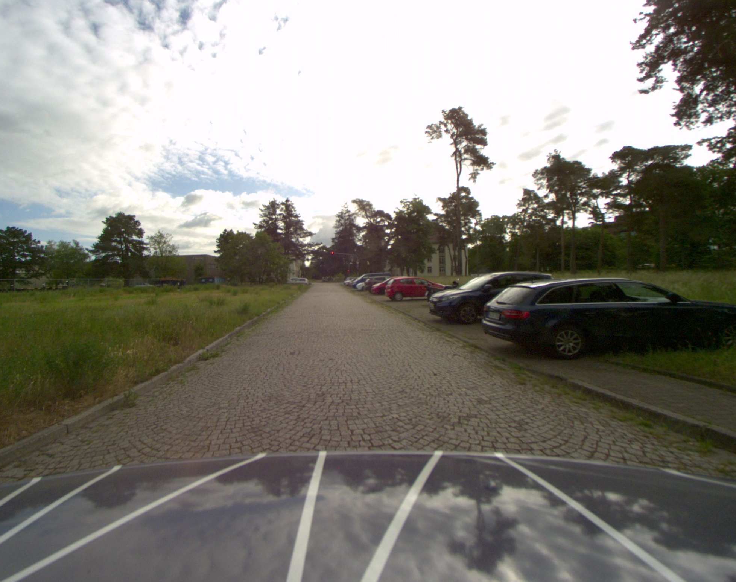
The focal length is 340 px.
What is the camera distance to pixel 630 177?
2275 inches

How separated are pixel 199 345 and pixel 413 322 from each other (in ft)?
25.0

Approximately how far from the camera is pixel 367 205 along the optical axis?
7959 cm

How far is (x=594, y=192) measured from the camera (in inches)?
2238

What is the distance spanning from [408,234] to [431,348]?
221 feet

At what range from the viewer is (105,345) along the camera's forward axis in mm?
6517

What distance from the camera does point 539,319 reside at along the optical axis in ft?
22.0

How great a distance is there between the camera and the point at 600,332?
6627 mm

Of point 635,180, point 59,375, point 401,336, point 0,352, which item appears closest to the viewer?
point 59,375

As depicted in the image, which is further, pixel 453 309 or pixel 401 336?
pixel 453 309

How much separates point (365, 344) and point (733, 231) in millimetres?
24114

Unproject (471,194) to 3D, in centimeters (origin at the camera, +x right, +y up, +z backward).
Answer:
(1878, 1816, -6681)

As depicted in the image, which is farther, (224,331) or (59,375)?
(224,331)

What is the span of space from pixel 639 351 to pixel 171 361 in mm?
8467

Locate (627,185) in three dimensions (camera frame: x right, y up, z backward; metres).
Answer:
(38.25, 15.84, -56.69)

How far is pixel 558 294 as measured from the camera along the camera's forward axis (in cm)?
685

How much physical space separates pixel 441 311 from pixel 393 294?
33.1 feet

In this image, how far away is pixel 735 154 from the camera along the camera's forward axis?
18933 mm

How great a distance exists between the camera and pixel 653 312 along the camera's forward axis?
6882 mm

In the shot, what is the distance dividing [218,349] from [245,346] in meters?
0.73

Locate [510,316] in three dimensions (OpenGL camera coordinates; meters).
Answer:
(2.55, -0.47, -6.74)

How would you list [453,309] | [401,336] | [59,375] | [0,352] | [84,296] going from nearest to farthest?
1. [59,375]
2. [0,352]
3. [401,336]
4. [453,309]
5. [84,296]

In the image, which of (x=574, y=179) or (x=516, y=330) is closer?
(x=516, y=330)
